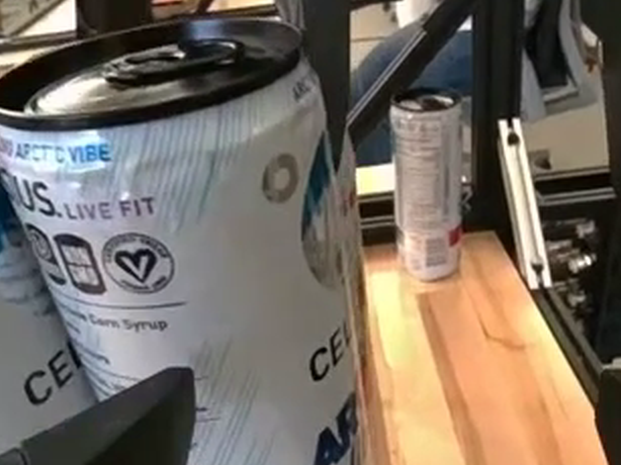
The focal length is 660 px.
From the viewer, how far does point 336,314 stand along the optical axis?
0.410 ft

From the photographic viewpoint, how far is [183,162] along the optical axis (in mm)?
94

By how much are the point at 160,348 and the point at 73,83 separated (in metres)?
0.05

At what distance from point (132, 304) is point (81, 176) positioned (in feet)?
0.07

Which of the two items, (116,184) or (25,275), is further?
(25,275)

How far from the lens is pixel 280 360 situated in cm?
11.4

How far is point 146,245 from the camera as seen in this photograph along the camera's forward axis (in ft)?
0.32

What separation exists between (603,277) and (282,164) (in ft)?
2.13

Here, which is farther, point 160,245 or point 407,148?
point 407,148

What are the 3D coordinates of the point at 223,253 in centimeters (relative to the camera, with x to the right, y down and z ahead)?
(-1.3, 0.3, 10.1)

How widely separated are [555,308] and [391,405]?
17.0cm

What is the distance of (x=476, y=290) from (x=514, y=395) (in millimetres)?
131

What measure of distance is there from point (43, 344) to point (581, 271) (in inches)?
25.54

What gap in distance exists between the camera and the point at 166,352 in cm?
10.7

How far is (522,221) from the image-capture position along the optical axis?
56.8 cm

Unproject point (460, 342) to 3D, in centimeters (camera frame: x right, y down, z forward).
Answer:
(11.8, 8.6, 50.4)

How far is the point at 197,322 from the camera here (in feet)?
0.34

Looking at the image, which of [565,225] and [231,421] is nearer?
[231,421]

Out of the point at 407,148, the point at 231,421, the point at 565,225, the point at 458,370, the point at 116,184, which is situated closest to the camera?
the point at 116,184

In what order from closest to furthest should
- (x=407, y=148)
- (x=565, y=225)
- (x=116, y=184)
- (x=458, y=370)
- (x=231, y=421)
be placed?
(x=116, y=184) < (x=231, y=421) < (x=458, y=370) < (x=407, y=148) < (x=565, y=225)

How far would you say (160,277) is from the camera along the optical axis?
0.10 metres

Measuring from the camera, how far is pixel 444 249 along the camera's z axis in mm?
564

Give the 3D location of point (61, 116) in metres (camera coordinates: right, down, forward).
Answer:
(-0.035, -0.016, 0.096)
